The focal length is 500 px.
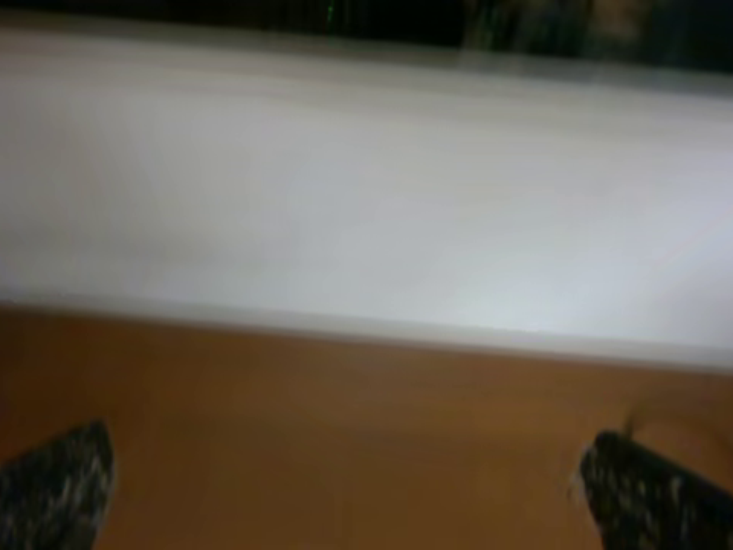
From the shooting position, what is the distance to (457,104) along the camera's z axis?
52.2cm

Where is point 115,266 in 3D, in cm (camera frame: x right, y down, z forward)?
(-36.0, -1.2, 70.3)

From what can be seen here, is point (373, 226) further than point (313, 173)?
Yes

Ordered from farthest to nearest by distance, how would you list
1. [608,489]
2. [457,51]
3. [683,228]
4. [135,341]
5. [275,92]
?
[135,341] → [683,228] → [457,51] → [275,92] → [608,489]

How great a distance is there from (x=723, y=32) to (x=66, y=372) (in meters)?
0.905

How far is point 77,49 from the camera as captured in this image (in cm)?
50.4

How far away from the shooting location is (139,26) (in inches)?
20.96

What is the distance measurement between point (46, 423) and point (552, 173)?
2.228 feet

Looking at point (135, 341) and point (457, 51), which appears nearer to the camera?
point (457, 51)

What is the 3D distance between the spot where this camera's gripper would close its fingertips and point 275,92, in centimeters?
49.2

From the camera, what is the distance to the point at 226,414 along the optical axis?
0.635m

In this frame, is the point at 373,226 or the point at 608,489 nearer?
the point at 608,489

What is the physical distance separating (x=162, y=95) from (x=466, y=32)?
1.149 ft

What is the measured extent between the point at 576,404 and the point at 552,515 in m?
0.174

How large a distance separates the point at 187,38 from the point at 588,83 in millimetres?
430

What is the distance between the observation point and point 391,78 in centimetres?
51.4

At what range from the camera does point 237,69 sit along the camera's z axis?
510mm

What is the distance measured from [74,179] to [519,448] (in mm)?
656

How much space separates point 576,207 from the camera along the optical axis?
0.599 m

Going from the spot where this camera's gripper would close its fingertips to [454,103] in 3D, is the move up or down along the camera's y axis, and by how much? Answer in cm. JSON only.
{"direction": "up", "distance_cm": 21.4}

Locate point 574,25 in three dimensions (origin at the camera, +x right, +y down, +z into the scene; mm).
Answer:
(239, -286, 568)

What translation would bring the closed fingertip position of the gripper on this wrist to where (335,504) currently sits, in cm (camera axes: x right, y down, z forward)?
(-3.4, 22.9, 46.9)

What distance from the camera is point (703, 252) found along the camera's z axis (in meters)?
0.636

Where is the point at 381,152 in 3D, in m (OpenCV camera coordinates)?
(0.016, -0.139, 0.562)

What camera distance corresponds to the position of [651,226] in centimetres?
61.2

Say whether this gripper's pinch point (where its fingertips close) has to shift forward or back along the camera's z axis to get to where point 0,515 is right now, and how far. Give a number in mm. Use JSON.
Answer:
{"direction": "back", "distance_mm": 31}

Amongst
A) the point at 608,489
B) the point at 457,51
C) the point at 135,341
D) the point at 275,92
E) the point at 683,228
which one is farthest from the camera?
the point at 135,341
